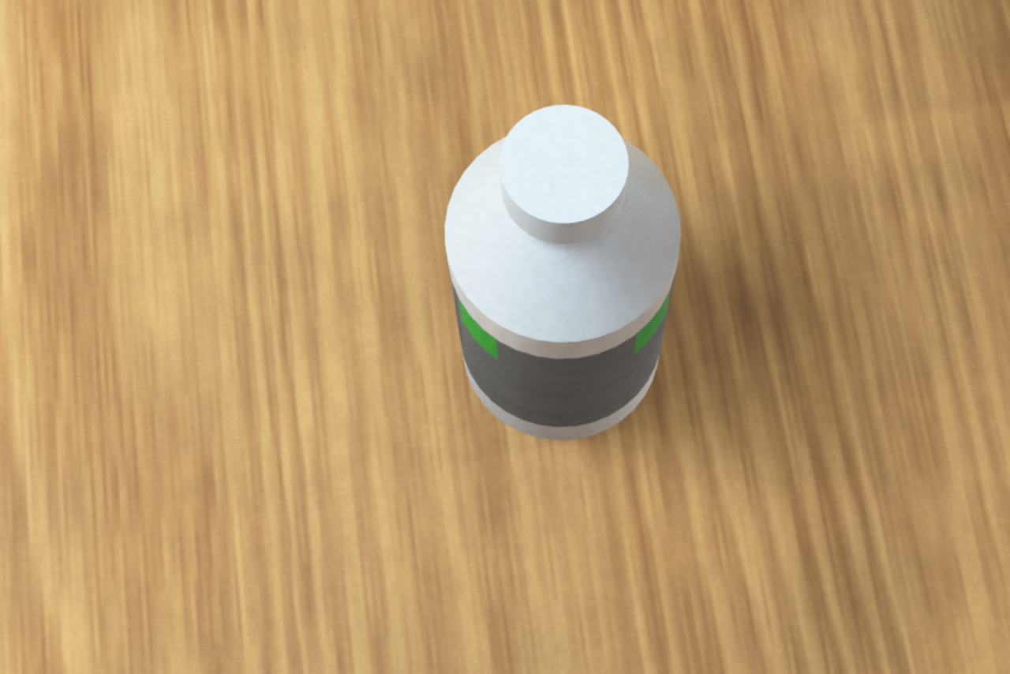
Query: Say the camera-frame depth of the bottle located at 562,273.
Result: 16 inches
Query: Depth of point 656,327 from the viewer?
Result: 18 inches
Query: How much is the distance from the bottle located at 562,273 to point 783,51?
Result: 7 inches
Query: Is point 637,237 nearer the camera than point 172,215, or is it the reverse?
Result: Point 637,237
